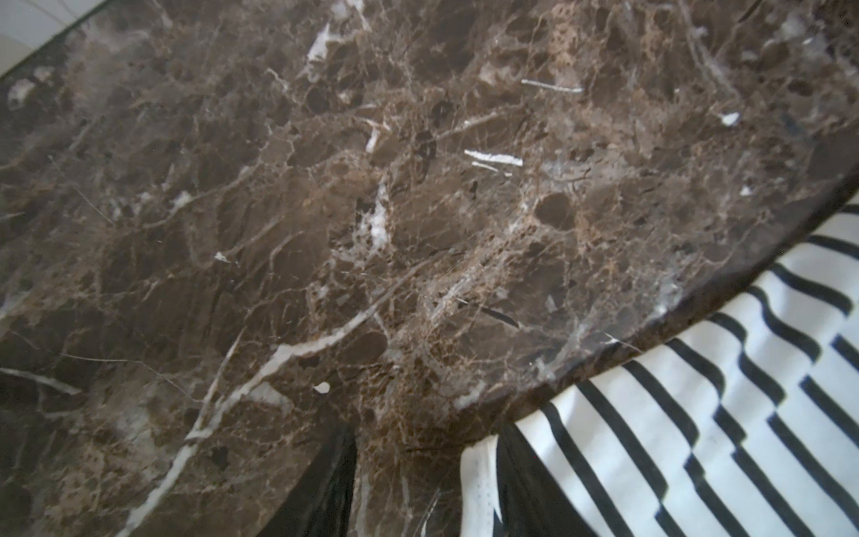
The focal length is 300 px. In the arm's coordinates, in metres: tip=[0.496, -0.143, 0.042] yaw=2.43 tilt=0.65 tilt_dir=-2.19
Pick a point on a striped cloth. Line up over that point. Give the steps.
Striped cloth: pixel (708, 439)
Going straight down, the gripper lands at: (431, 413)
Error right in the image ≈ 0.104 m
Error up in the image ≈ -0.007 m
Image right, in the arm's axes = (cos(yaw), sin(yaw)) = (cos(2.43), sin(2.43)) = (-0.757, 0.653)
Image up, in the arm's axes = (-sin(yaw), cos(yaw)) = (-0.653, -0.757)
Move = error right * image right + error up * image up = 0.104 * (-0.757, 0.653) + (-0.007) * (-0.653, -0.757) = (-0.074, 0.073) m
Goal = tip + move = (0.496, -0.143) + (-0.074, 0.073) = (0.422, -0.070) m
Distance to move = sqrt((-0.074)^2 + 0.073^2) = 0.104 m
Lined up before the move (within 0.02 m)? 0.104 >= 0.02, so no
